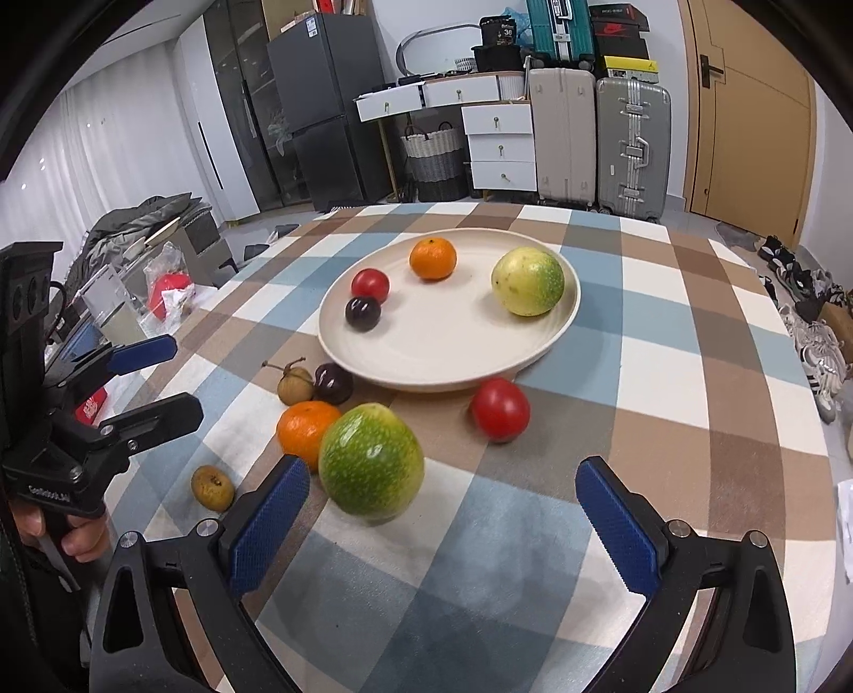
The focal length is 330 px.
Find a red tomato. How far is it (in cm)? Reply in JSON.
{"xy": [500, 408], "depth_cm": 17.0}
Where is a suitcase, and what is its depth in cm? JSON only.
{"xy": [632, 144], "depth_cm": 107.4}
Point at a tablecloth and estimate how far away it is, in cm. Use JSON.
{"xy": [667, 373], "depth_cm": 19.5}
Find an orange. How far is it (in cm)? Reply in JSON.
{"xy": [307, 432], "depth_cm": 16.7}
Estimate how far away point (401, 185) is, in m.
2.047
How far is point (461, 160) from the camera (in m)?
1.708
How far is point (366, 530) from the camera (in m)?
0.159
